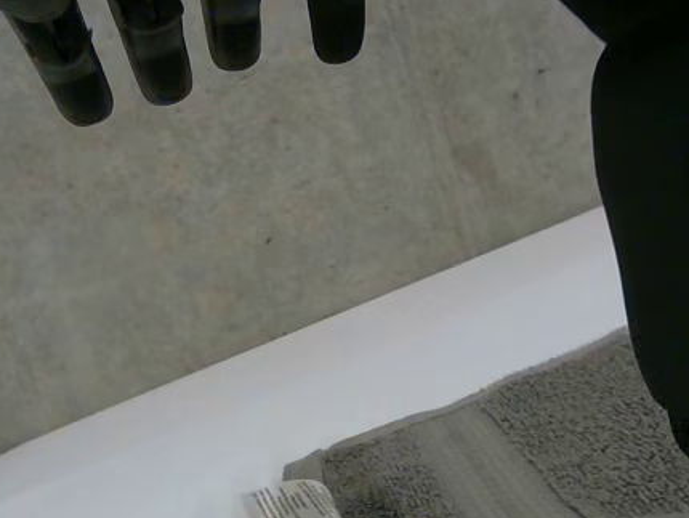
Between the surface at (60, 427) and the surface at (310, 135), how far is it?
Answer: 39.2 centimeters
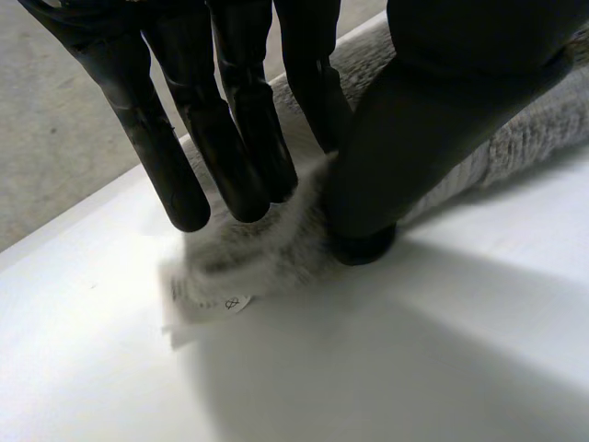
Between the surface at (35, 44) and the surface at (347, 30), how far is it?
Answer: 53.2 centimeters
